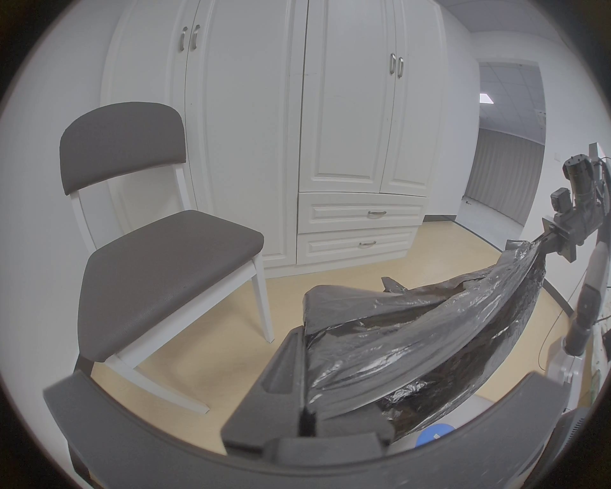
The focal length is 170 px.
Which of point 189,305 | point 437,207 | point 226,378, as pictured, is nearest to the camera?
point 189,305

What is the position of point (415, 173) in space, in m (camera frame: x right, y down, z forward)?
(0.575, -0.380, 0.723)

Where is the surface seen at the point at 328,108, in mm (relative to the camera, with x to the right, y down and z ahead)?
(82, -496, 489)

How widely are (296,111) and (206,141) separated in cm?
32.5

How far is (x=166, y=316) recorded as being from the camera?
0.178 m

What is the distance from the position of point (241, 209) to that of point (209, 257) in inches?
15.40

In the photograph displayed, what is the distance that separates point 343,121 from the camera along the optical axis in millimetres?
525

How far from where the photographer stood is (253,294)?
29.54 inches

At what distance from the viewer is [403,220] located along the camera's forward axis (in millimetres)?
851

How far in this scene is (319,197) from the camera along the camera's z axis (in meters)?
0.664

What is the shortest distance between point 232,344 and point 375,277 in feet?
2.570

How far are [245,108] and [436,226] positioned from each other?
214.6 cm

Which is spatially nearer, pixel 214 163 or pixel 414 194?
pixel 214 163

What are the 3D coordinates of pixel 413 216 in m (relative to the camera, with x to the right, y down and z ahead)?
(0.638, -0.173, 0.859)

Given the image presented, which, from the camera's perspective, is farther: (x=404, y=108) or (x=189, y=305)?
(x=404, y=108)

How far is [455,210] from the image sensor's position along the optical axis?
71.26 inches

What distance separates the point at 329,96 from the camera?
463mm

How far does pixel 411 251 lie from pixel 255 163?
122.2cm

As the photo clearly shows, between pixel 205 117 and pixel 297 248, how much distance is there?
0.641 meters

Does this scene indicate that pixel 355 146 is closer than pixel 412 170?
Yes

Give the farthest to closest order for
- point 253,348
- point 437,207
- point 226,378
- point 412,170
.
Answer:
point 437,207 → point 412,170 → point 253,348 → point 226,378

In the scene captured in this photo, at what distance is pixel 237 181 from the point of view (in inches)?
21.77

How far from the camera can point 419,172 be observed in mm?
726
